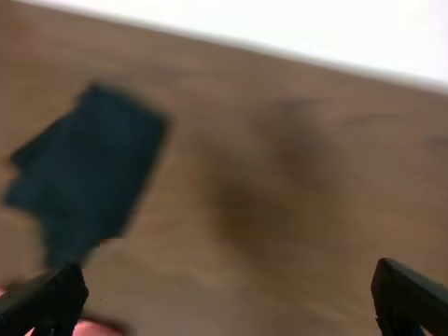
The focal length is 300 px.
Query: Ignore everything else; how wide is the black garment? (in inches)
Result: 7 inches
Query: Depth reading at the black garment? (in inches)
Result: 13 inches
